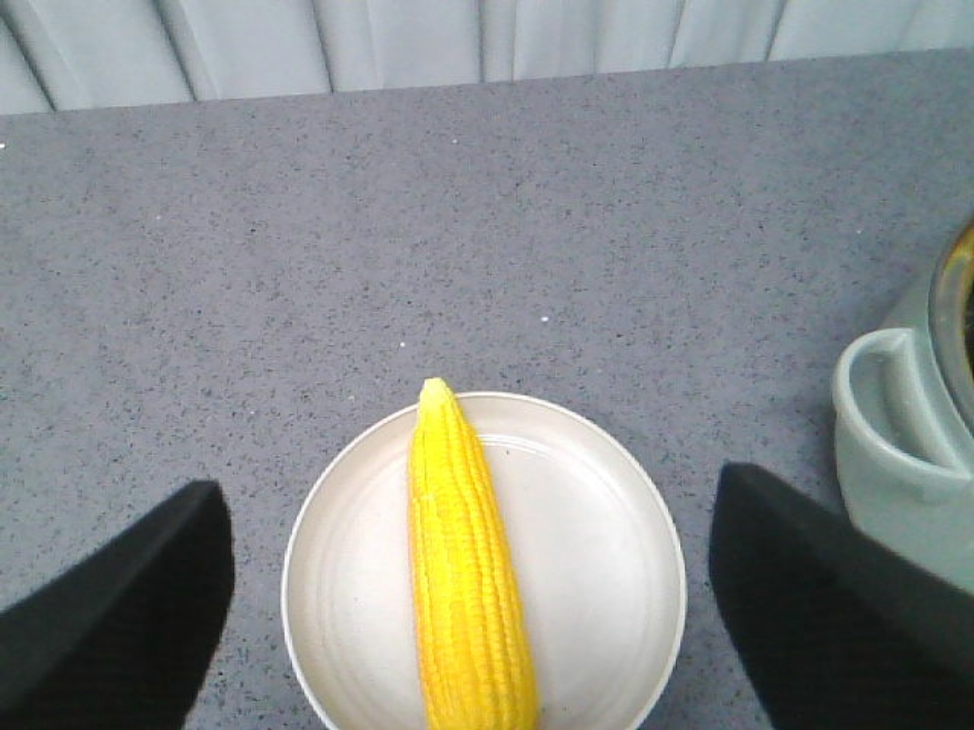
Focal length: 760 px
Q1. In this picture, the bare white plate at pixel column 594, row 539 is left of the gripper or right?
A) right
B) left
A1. A

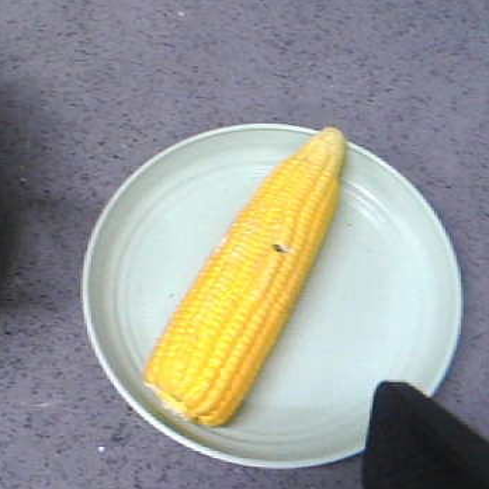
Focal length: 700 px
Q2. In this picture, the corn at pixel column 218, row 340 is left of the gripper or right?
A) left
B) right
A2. B

